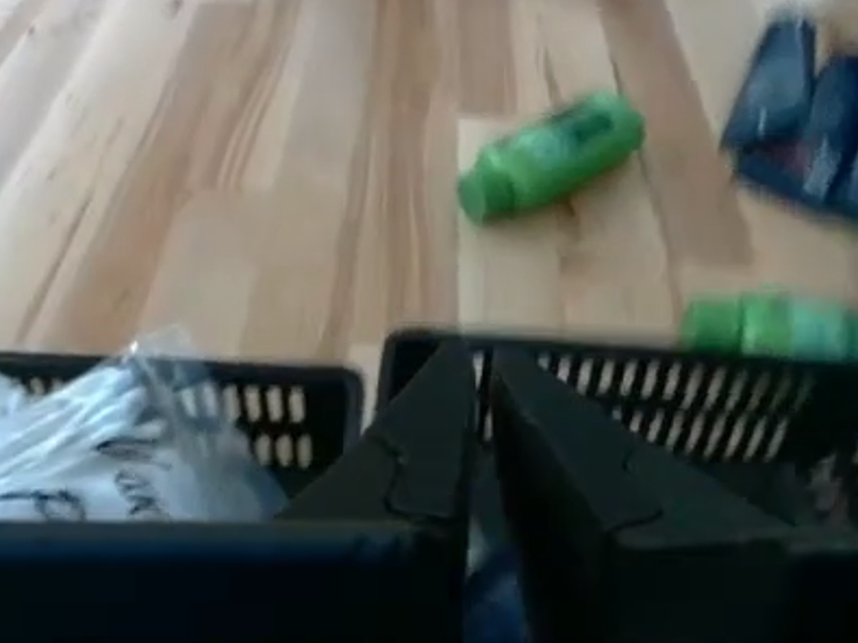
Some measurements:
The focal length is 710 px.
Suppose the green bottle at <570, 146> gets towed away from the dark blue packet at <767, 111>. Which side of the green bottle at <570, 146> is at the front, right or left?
left
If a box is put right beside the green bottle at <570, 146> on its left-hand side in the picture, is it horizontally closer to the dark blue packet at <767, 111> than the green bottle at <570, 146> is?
no
